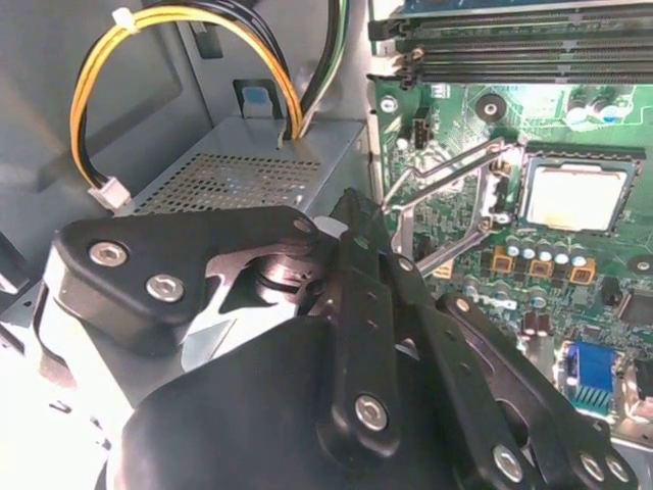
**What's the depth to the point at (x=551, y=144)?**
0.167 metres

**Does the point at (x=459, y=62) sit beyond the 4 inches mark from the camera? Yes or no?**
yes

